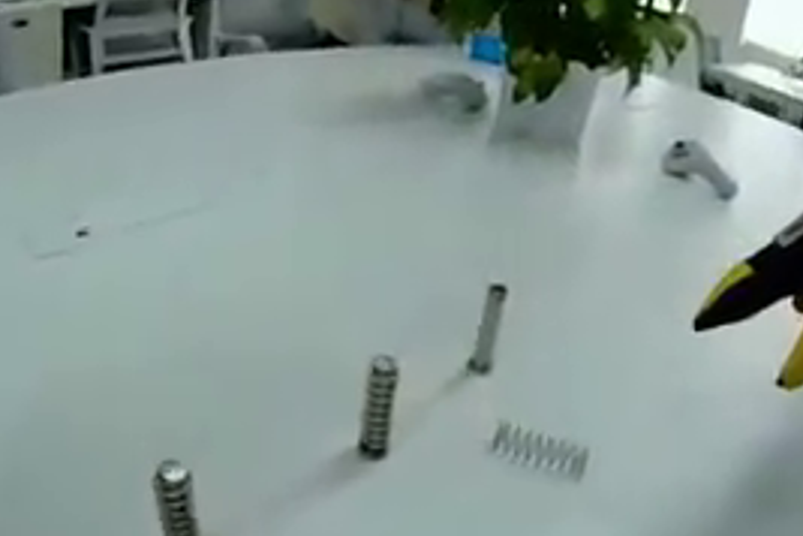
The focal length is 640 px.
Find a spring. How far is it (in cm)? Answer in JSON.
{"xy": [533, 450], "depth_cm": 34.3}
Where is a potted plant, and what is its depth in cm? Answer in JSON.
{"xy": [578, 13], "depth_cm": 76.2}
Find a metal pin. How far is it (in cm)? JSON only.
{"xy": [500, 293], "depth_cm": 37.2}
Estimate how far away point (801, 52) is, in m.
4.525
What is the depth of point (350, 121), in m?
0.850
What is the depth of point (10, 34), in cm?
207.5
